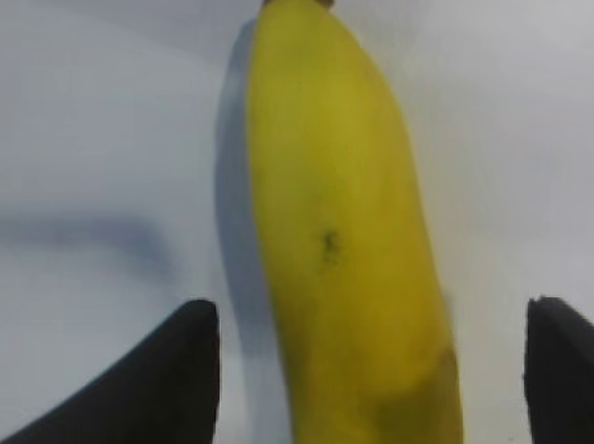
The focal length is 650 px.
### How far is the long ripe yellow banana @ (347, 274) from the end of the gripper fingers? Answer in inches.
0.7

